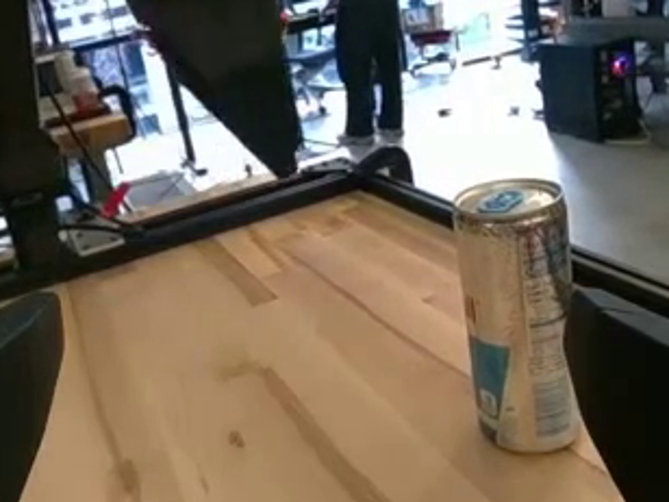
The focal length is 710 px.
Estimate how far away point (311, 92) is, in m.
4.087
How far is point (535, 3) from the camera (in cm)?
424.0
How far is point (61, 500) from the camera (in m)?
0.408
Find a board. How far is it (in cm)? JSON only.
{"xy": [316, 322], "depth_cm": 55.0}
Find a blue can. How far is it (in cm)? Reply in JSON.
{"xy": [520, 320], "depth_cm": 33.6}
